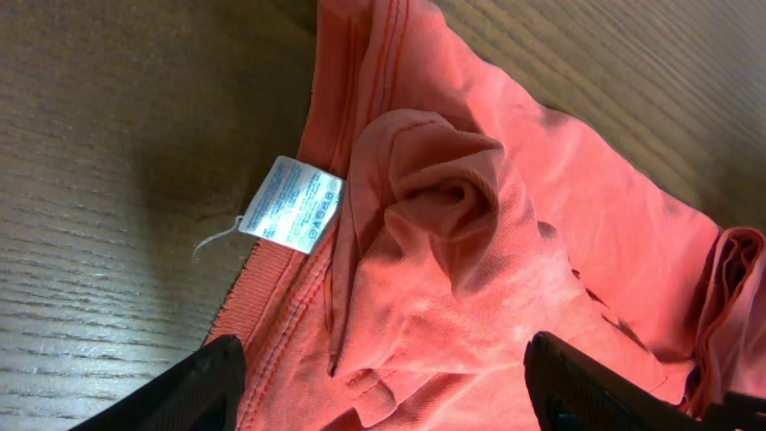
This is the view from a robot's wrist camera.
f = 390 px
> Tell me how wide the white label is.
I'd estimate 28 mm.
